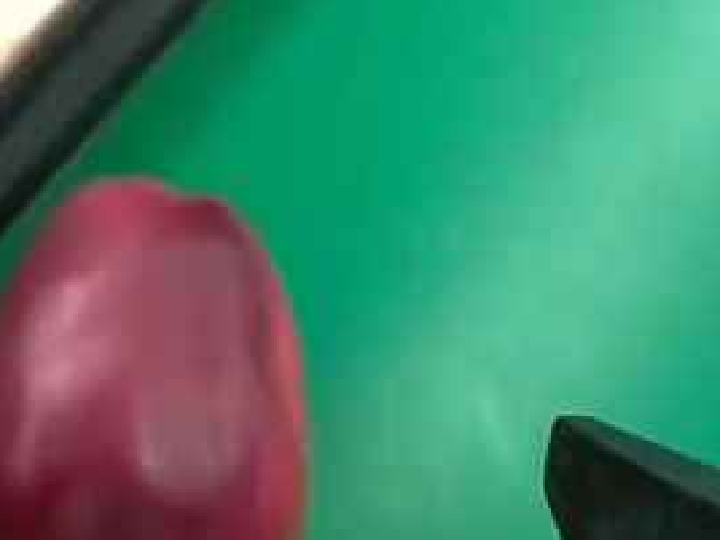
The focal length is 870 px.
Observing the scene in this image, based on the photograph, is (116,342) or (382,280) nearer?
(116,342)

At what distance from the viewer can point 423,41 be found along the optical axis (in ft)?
0.727

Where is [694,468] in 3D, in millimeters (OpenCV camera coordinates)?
(34, 21, 99)

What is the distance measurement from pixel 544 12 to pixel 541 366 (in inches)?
3.48

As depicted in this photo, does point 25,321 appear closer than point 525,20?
Yes

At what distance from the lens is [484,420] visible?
0.199 m

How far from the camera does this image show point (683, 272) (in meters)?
0.218

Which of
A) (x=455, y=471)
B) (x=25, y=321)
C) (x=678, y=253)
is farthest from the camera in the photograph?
(x=678, y=253)

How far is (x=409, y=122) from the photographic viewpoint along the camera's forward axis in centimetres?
21.5

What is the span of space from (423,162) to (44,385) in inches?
4.60

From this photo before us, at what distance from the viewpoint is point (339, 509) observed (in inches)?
7.37

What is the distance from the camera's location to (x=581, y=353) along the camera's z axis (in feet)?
0.682

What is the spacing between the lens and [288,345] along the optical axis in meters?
0.148

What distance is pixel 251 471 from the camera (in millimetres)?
130

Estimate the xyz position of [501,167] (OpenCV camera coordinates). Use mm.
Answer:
(31, -24, 216)

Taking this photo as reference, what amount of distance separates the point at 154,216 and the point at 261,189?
6.3 cm

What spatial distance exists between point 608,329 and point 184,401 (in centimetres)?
11.5
